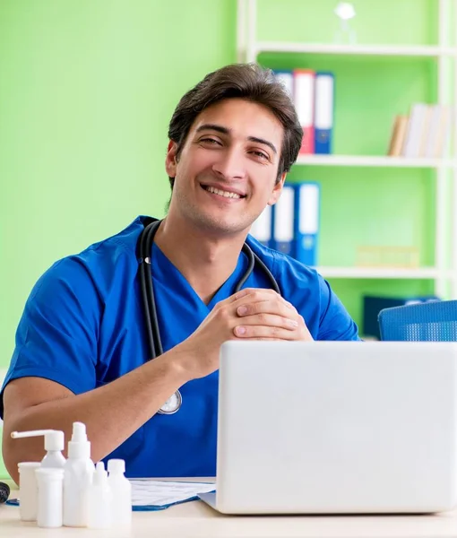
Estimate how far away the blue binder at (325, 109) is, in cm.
472.0
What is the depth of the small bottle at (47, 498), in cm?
209.2
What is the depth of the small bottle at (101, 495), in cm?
208.8
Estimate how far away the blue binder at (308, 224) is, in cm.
471.7
